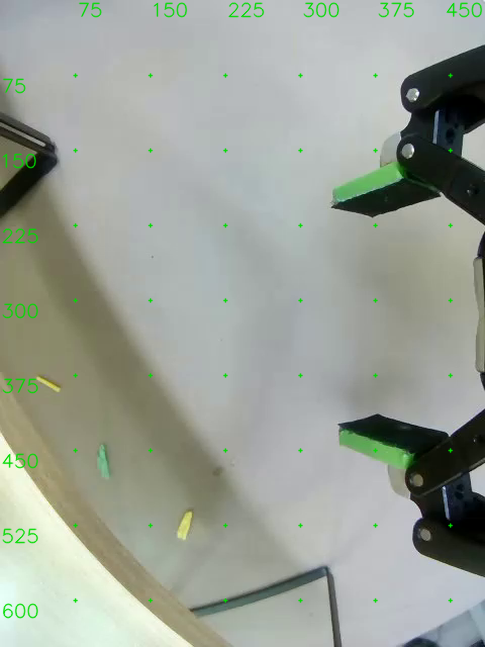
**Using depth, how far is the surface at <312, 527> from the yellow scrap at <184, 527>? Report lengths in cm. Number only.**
10.2

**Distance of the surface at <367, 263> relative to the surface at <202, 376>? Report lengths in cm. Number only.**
13.2

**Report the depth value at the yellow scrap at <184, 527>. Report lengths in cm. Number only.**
26.1

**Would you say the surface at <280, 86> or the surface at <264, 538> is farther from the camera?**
surface at <264, 538>

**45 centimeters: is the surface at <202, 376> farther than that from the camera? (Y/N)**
N

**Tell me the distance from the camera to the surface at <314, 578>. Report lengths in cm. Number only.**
25.8

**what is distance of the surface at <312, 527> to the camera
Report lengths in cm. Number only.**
25.2

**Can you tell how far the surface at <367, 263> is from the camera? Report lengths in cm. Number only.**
22.7

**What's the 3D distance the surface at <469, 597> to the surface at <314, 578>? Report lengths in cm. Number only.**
18.7

